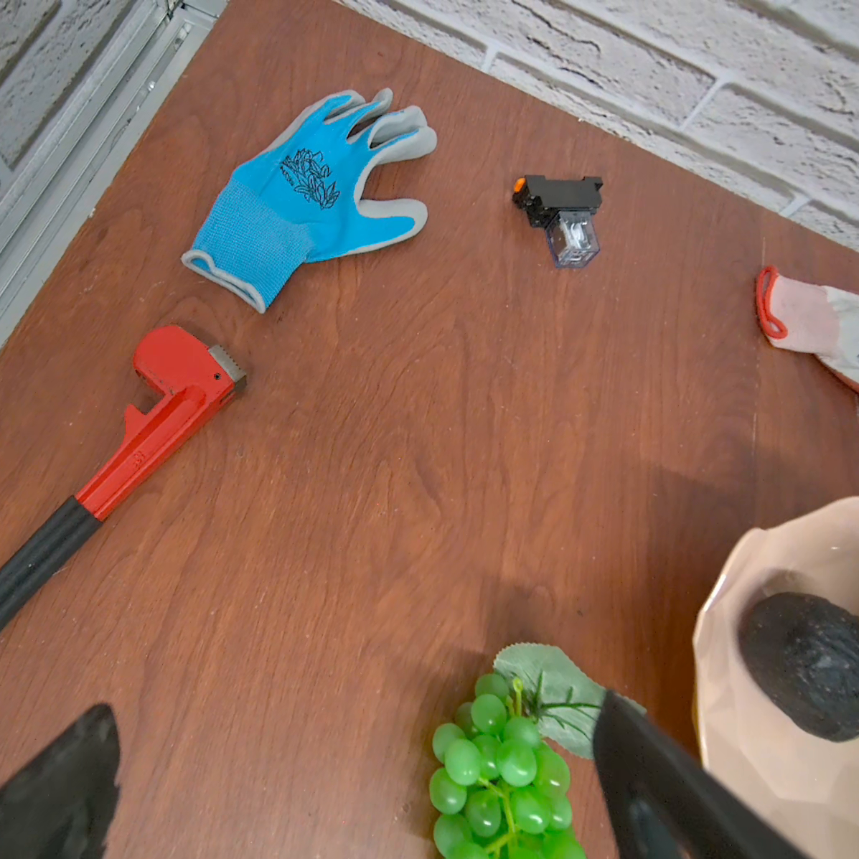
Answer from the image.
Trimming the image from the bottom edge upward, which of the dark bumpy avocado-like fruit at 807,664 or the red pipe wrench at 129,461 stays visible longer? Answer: the red pipe wrench
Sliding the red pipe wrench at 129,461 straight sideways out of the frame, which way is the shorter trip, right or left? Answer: left
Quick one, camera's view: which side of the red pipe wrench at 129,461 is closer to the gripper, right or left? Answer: right
